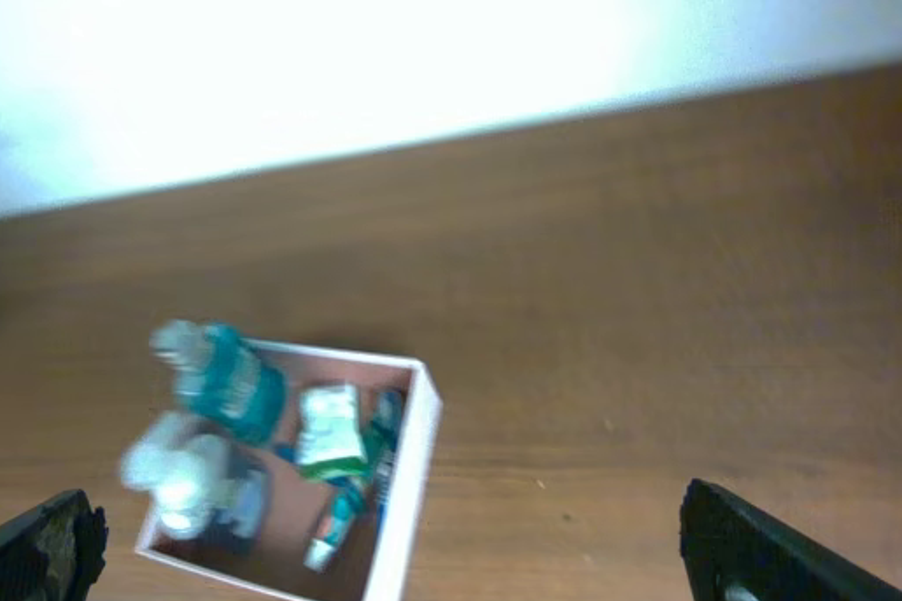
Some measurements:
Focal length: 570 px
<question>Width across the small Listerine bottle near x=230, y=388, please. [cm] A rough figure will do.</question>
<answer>Roughly 7 cm</answer>
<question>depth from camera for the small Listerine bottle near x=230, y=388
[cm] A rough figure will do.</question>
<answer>Roughly 48 cm</answer>
